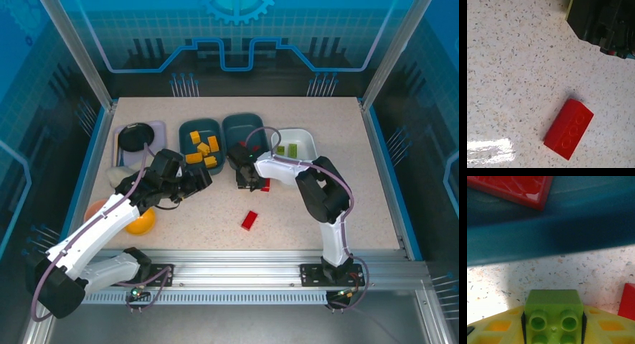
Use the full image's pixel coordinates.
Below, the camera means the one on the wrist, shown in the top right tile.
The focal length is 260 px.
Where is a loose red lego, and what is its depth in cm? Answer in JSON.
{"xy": [568, 128], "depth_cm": 30.1}
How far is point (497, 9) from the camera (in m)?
0.26
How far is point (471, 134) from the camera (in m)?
0.25
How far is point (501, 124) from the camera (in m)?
0.27
